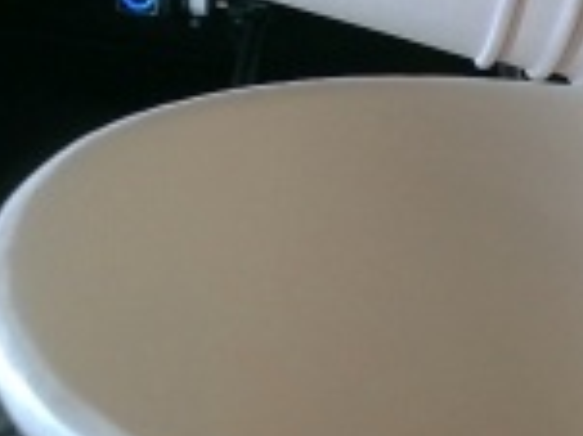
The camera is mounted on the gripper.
Can you tell how far the spot at pixel (71, 48) is from the camera, in centimetres?
160.6

What's the depth of the spot at pixel (63, 59) in this frame, in centimetres?
160.5

Could you check which is nearer to the camera, the spot at pixel (98, 55) or the spot at pixel (550, 102)?
spot at pixel (550, 102)

distance camera the spot at pixel (415, 210)
Answer in centimetres.
12.1

Tell me how far it is between the spot at pixel (415, 210) and the spot at pixel (98, 55). Answer in centimetres.
154.8

Depth to the spot at pixel (422, 32), please. Answer in centimetres.
21.8

